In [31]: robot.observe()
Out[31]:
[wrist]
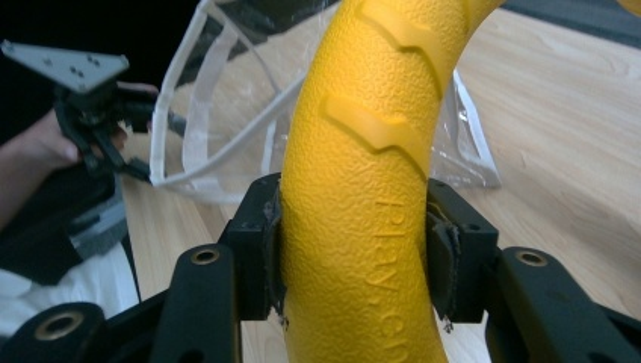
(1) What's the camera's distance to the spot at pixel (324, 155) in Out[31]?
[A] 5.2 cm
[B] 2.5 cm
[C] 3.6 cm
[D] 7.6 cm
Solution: D
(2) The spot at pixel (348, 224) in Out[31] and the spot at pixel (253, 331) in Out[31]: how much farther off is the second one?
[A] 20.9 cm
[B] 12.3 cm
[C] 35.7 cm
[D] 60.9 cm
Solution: A
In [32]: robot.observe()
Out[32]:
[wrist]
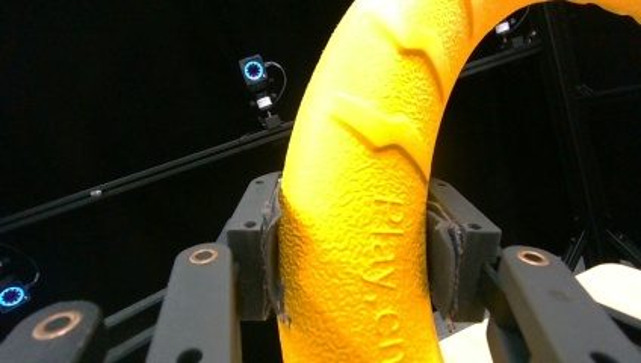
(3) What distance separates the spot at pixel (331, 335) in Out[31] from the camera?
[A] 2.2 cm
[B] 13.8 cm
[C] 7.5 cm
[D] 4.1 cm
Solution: C
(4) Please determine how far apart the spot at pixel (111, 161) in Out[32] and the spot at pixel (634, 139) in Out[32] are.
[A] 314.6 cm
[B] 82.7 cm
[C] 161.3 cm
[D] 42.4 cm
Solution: C
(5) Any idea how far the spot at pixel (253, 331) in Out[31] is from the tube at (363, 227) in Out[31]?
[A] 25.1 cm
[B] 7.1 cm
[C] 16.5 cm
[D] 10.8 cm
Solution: A
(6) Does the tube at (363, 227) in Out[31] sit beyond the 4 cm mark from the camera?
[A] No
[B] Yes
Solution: B
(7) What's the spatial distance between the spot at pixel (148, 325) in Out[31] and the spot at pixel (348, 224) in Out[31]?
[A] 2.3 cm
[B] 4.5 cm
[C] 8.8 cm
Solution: B
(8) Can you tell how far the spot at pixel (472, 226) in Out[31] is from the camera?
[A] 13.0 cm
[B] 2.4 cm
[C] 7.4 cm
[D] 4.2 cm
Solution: C
